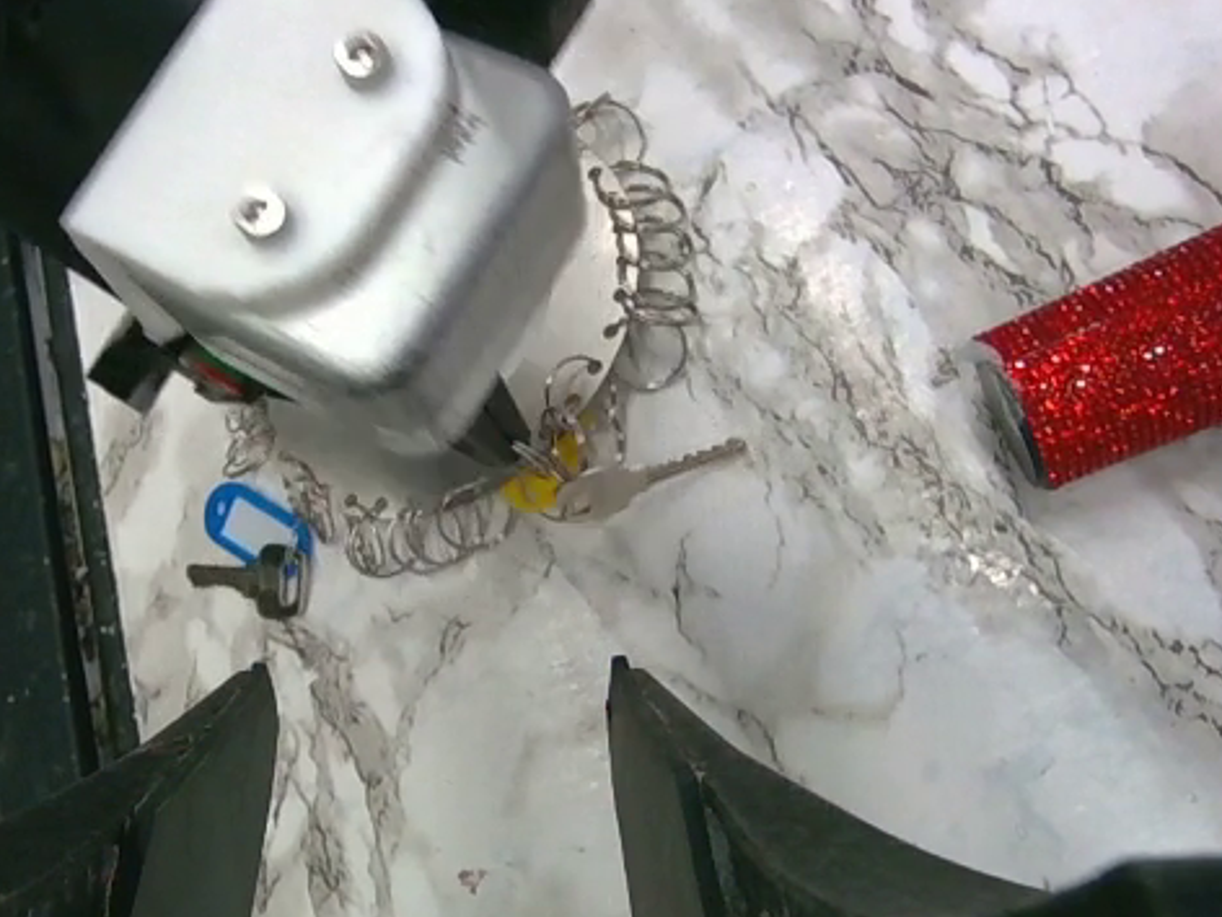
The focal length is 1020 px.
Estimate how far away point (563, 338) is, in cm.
30.9
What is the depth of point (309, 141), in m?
0.106
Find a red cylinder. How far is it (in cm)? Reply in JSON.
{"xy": [1184, 340], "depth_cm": 20.3}
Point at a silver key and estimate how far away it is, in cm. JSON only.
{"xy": [609, 488], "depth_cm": 29.1}
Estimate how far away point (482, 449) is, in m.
0.257
